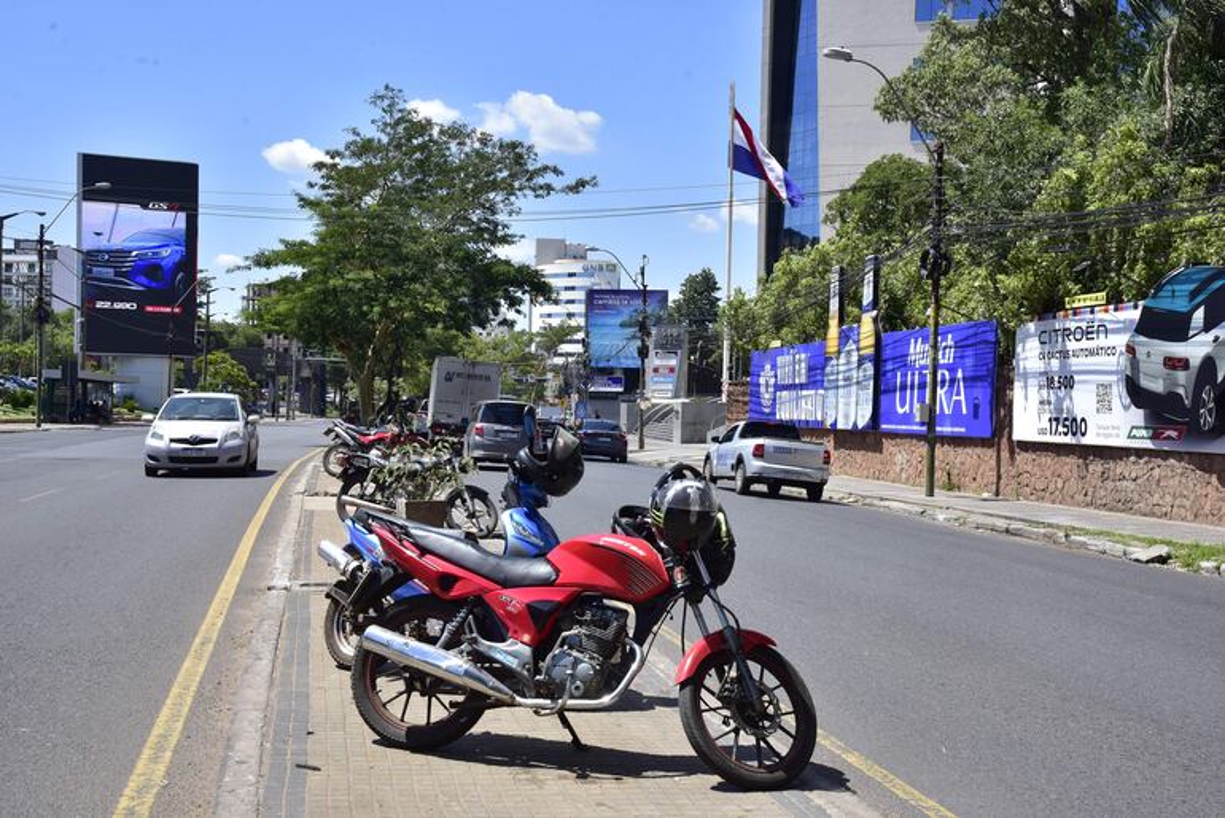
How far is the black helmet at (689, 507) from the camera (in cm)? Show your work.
Opposite edges: (689, 472), (689, 552)
Real span: about 34.4 cm
Span in the image = 552 - 472 = 80 px
Focal length: about 1240 px
Distance from the camera = focal length * real span / span in the image = 1240 * 34.4 / 80 = 533.2 cm
